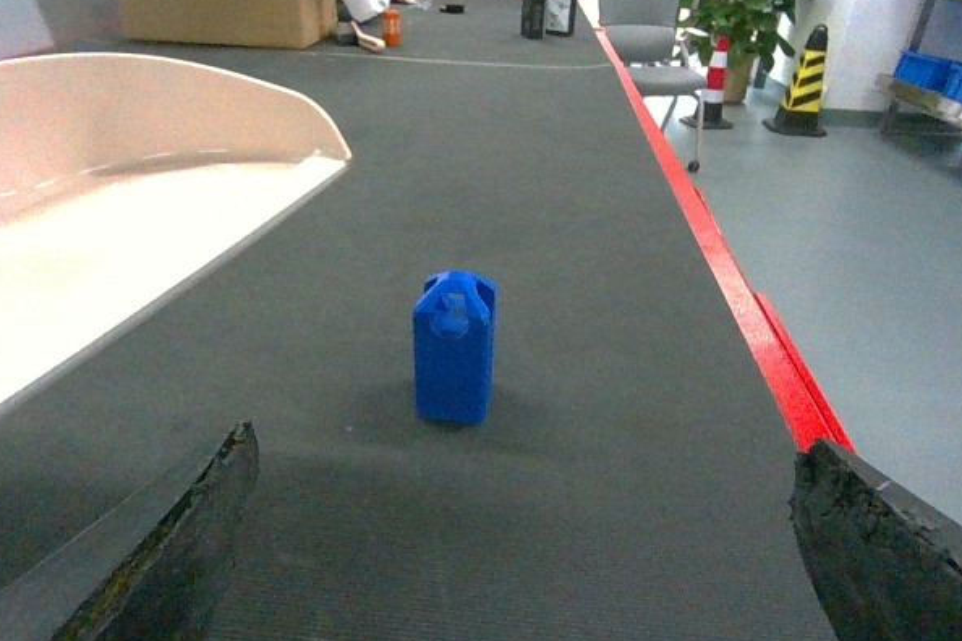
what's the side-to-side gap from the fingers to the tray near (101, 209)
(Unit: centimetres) 20.2 cm left.
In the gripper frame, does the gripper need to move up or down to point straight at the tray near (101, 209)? Down.
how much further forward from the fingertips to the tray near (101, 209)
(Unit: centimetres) 23.3 cm.
